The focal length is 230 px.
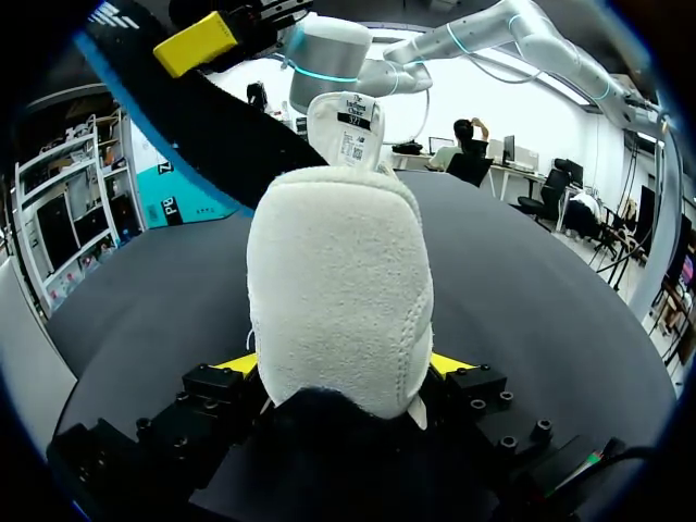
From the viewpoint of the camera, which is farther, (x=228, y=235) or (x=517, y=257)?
(x=228, y=235)

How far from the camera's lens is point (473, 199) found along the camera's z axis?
513 millimetres

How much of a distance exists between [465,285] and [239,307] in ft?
0.720

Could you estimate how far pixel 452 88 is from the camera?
2199mm

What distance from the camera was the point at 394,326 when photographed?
0.059 m

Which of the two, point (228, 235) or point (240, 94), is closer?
point (228, 235)

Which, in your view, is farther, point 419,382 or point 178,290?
point 178,290

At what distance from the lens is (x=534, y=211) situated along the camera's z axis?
2019 millimetres

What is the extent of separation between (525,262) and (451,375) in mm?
275

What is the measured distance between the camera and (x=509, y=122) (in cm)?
227.4

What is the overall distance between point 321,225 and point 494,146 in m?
3.761

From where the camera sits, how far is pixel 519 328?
15.1 cm

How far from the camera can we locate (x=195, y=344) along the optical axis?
0.151 metres

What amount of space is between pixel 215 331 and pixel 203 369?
0.113 meters

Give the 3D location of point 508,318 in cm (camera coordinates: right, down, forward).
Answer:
(14.5, 4.6, 16.4)

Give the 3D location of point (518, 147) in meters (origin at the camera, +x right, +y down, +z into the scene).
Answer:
(2.664, -1.845, 2.437)

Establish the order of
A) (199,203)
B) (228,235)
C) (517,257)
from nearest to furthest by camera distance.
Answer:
(517,257) < (228,235) < (199,203)

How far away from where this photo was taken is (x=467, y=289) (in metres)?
0.203

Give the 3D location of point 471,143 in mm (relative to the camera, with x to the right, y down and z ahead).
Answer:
(1097, -1080, 1575)

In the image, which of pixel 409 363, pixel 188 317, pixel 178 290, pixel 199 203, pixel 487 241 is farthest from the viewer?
pixel 199 203

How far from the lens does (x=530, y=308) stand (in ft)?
0.557

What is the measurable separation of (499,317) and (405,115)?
10.341 ft

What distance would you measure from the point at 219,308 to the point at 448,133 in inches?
133.25
